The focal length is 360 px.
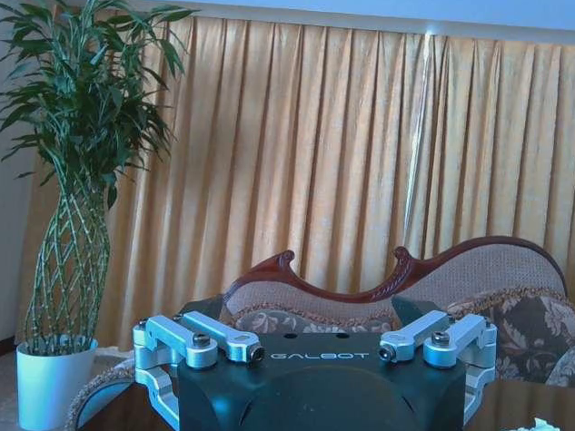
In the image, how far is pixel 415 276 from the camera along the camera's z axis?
1.75 m

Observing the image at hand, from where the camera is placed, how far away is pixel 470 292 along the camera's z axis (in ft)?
5.40

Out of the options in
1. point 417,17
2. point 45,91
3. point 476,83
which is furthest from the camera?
point 476,83

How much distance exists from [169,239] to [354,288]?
1.25 m

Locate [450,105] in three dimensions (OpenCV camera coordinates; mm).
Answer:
(1057, -714, 2310)

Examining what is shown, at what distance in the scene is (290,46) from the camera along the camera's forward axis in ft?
7.74

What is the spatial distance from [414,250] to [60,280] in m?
1.93

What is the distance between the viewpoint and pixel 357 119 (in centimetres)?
232.4

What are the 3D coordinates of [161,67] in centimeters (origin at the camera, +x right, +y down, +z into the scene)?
(-83.6, -98.1, 237.5)

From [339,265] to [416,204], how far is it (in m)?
0.63

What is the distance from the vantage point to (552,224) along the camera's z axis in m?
2.24

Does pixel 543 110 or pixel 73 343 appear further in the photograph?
pixel 543 110

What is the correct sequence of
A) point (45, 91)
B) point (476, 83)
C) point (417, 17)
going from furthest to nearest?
point (476, 83) → point (417, 17) → point (45, 91)

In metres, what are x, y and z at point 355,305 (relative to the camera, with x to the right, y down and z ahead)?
(0.325, 0.429, 1.694)

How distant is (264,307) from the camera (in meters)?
1.54

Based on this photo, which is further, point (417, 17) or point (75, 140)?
point (417, 17)

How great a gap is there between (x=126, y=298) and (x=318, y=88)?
1856 millimetres

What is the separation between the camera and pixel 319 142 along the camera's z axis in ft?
7.66

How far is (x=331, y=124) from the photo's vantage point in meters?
2.32

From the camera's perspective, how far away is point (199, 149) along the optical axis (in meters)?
2.37

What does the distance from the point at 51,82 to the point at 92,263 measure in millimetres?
851

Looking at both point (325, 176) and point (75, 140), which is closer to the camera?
point (75, 140)

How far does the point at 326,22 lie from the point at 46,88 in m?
1.65
